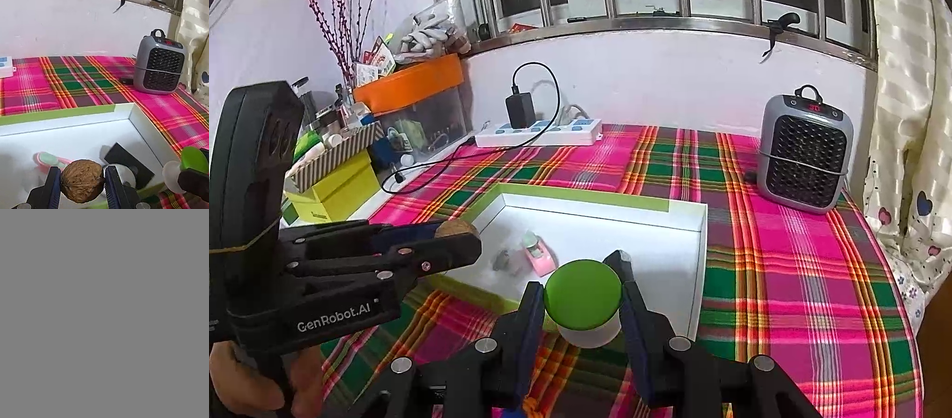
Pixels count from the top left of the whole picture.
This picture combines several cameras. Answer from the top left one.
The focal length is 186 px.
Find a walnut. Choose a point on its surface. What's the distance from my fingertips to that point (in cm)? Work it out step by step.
Where the fingertips would meet: at (81, 173), depth: about 13.1 cm
Walnut: at (81, 181), depth: about 10.8 cm
Forward = object depth - fingertip depth = 10.8 - 13.1 = -2.3 cm
Right of the fingertips: about 0.0 cm
Down from the fingertips: about -0.1 cm
Total distance = sqrt(forward^2 + right^2 + down^2) = sqrt((-2.3)^2 + 0.0^2 + (-0.1)^2) = 2.3 cm
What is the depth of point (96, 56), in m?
0.57
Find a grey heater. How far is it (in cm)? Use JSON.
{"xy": [161, 62], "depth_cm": 35.8}
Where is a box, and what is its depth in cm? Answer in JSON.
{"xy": [58, 118], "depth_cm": 27.1}
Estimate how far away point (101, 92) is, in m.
0.39
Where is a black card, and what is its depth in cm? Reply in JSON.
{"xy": [128, 161], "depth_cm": 22.2}
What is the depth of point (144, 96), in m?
0.40
